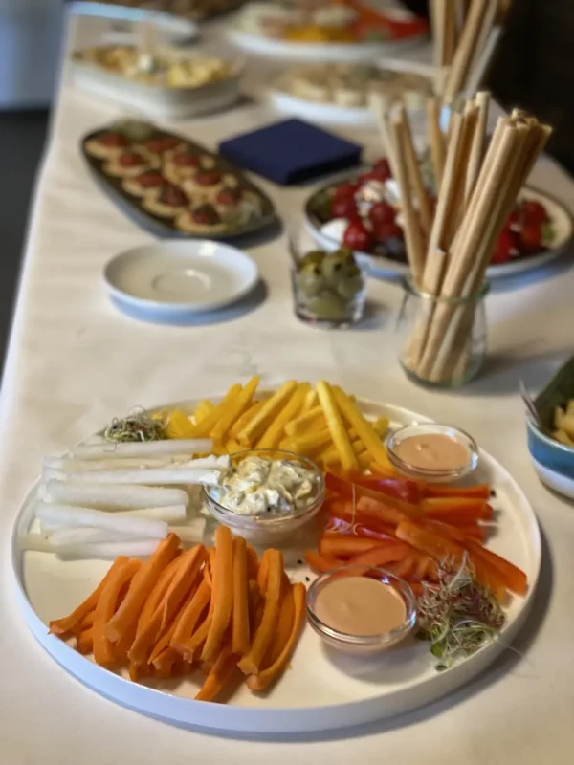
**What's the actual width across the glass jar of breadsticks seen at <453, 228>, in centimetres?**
7.5

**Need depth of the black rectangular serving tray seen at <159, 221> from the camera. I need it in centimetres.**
139.4

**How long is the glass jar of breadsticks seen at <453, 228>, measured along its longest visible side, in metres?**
0.237

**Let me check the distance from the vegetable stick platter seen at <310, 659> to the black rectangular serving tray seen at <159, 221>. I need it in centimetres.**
63.2

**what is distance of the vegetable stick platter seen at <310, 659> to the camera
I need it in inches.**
34.9

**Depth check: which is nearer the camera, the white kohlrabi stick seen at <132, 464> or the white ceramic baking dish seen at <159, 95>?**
white kohlrabi stick

